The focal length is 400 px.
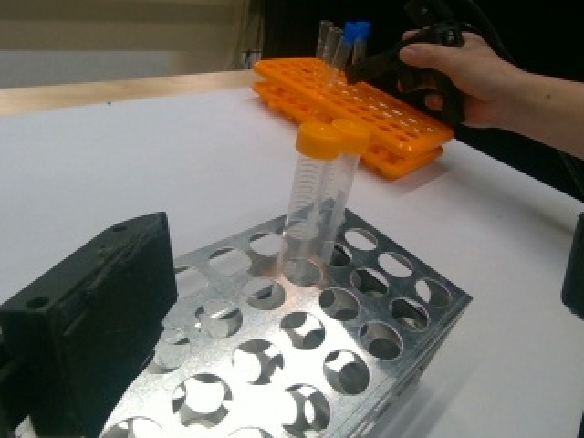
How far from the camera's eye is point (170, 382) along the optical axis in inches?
5.25

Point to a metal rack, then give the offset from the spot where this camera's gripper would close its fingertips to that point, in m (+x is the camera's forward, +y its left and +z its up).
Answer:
[305, 347], offset (0.046, 0.014, -0.049)

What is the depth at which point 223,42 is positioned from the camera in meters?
1.84

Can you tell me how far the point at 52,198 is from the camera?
0.30 m

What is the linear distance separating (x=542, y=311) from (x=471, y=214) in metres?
0.13

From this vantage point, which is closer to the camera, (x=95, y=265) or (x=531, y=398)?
(x=95, y=265)

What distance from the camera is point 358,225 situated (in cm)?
22.7

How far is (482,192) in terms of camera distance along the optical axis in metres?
0.46

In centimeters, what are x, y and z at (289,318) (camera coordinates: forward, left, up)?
(16.5, 0.1, -4.1)

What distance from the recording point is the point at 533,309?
12.15 inches

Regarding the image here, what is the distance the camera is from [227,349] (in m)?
0.15

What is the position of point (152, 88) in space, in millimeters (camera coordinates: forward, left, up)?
(544, 184, 174)

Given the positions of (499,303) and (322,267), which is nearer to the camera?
(322,267)

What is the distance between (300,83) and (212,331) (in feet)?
1.29

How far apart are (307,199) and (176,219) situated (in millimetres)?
150

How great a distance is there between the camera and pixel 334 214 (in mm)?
215

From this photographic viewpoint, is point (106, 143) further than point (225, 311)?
Yes

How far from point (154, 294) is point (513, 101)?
16.47 inches
